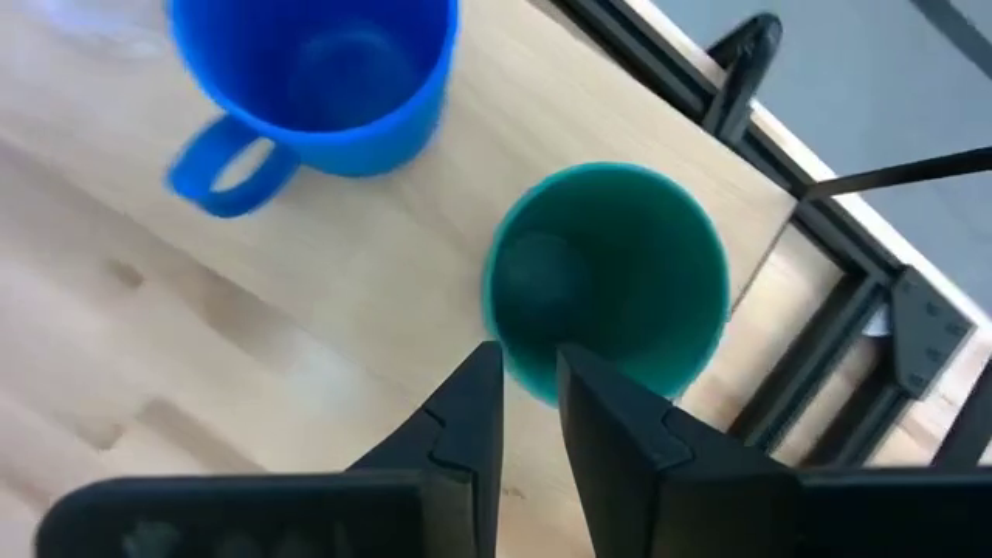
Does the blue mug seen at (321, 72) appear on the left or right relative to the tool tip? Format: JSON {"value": "left"}
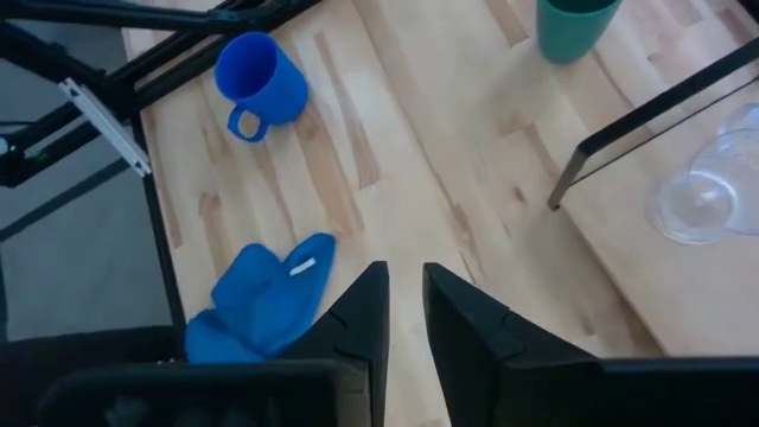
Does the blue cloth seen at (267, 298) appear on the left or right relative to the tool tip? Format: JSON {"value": "left"}
